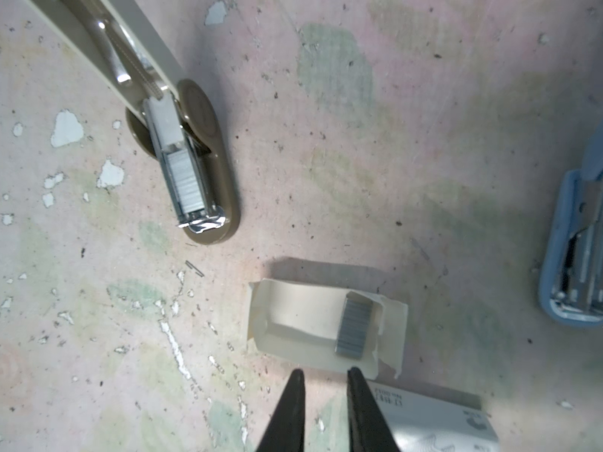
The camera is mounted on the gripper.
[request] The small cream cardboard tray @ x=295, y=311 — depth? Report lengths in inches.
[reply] 4.9in.
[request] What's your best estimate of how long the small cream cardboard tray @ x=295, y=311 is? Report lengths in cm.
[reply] 7.2cm.
